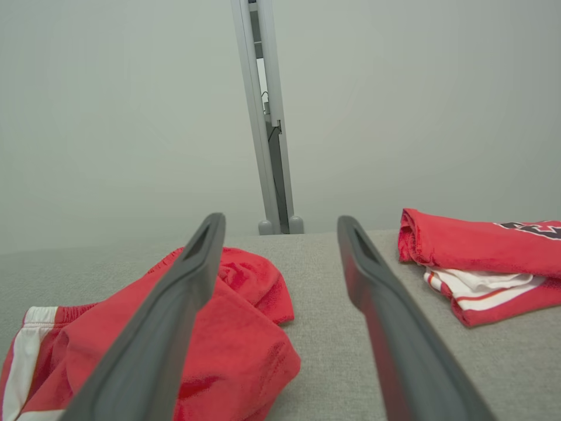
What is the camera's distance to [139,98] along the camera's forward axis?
727 mm

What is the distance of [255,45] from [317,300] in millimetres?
609

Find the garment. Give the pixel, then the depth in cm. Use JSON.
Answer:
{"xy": [239, 334], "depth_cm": 17.4}

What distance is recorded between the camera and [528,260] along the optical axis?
0.863 feet

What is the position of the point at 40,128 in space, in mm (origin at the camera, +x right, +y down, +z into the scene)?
(-657, -225, 788)

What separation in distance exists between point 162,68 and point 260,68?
0.767 ft

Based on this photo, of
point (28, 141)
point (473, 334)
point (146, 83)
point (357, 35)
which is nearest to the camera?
point (473, 334)

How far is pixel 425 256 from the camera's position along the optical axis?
0.293 metres

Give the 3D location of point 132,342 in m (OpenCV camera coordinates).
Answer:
(-0.030, 0.027, 0.056)

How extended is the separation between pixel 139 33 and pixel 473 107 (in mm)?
782

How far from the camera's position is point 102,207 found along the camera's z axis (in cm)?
86.0

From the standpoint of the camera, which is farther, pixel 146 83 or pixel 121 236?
pixel 121 236

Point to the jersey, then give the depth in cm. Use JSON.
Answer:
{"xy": [502, 264], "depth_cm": 26.7}

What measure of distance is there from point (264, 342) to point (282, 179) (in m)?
0.648

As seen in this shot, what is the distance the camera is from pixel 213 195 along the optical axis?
80.4 centimetres

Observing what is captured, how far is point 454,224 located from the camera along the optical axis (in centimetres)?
35.8

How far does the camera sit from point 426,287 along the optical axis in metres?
0.287

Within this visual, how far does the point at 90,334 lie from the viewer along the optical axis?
18.1cm

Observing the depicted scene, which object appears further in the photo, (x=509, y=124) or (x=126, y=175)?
(x=126, y=175)
